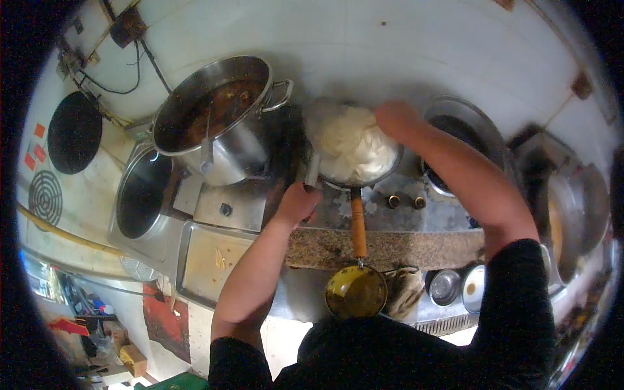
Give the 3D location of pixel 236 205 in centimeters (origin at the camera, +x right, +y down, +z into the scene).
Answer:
(-31.7, 4.5, 69.3)

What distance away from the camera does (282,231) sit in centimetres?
37.3

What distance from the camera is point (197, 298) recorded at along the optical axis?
2.036ft

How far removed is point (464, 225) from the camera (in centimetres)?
59.6

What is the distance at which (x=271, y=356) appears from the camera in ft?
3.54

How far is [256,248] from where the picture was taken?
1.120 feet

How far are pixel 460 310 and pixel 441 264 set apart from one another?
0.847ft

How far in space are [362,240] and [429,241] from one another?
36.5 cm

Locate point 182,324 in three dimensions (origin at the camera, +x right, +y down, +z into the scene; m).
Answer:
(-1.255, 1.180, 1.169)

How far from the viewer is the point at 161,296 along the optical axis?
1.17 meters

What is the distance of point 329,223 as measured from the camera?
679 millimetres

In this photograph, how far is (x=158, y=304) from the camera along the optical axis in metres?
1.10

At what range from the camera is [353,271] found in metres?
0.60

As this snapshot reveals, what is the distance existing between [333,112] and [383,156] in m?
0.22

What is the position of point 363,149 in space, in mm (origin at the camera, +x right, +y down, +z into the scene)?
(121, -131, 572)
